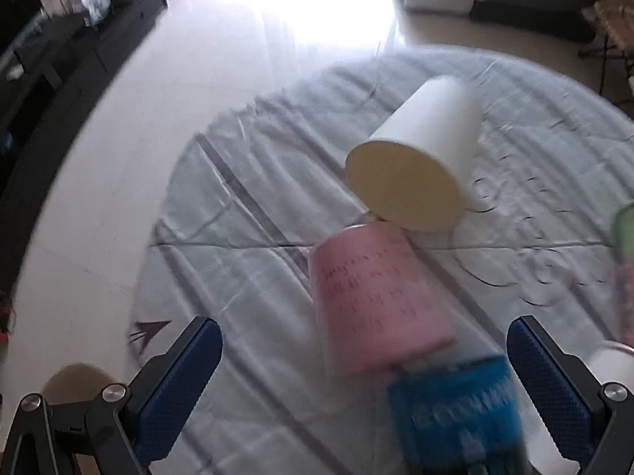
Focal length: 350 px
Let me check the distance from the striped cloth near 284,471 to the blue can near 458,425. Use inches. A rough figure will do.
4 in
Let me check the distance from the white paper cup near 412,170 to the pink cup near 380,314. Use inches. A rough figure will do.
3 in
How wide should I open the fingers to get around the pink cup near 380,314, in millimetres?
57 mm
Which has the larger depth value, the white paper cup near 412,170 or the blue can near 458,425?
the white paper cup
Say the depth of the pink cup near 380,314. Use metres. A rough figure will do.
0.15 m
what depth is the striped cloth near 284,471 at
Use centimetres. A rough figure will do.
16 cm
